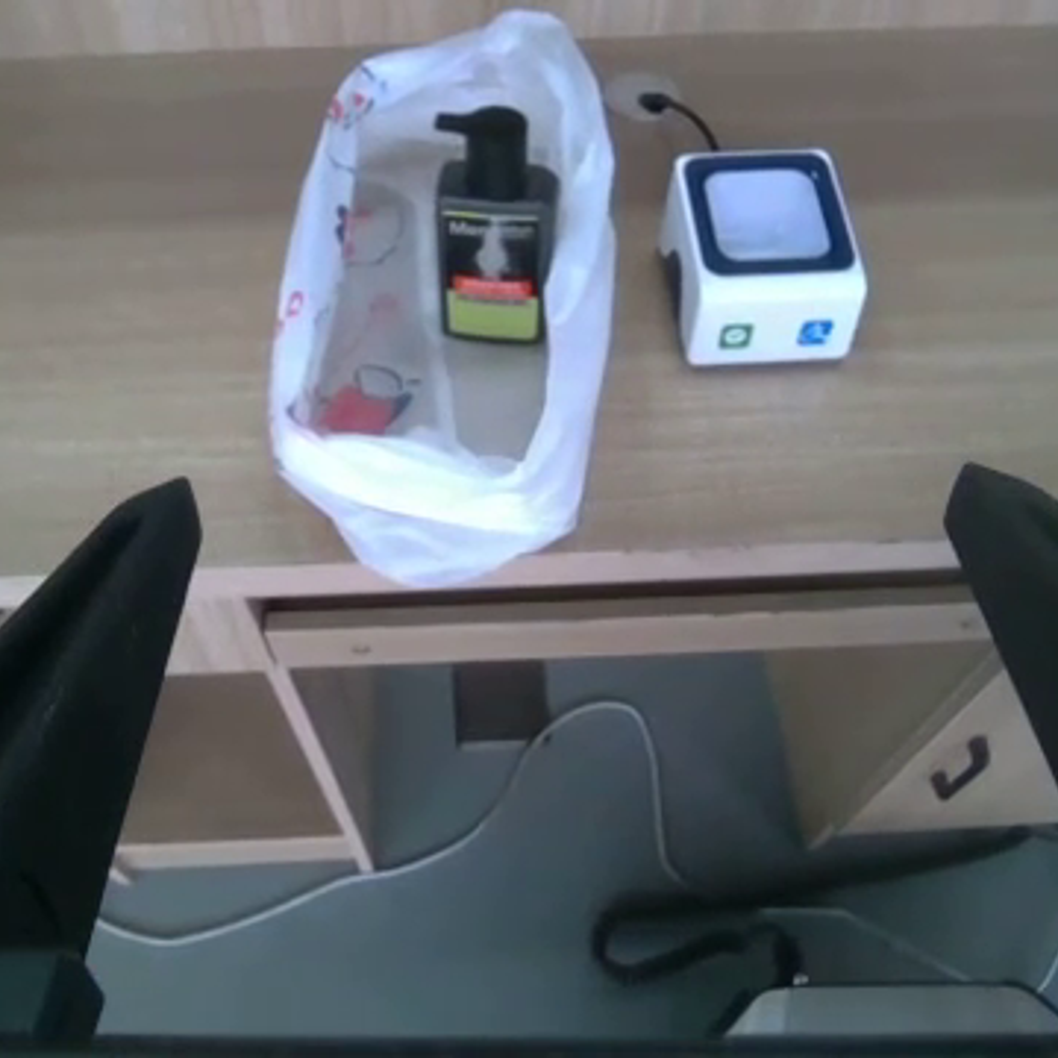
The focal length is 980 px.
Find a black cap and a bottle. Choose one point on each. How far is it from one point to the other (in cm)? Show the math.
Black cap: pixel (489, 127), depth: about 46.9 cm
Bottle: pixel (495, 204), depth: about 49.3 cm
Offset in the image plane: about 2.9 cm
Depth offset = 49.3 - 46.9 = 2.4 cm
Straight-line distance = sqrt(offset in the image plane^2 + depth offset^2) = sqrt(2.9^2 + 2.4^2) = 3.8 cm
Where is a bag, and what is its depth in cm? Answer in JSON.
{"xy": [474, 468], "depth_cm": 42.3}
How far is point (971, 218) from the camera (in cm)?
63.6
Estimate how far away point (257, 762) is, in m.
1.07
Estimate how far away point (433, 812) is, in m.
1.14
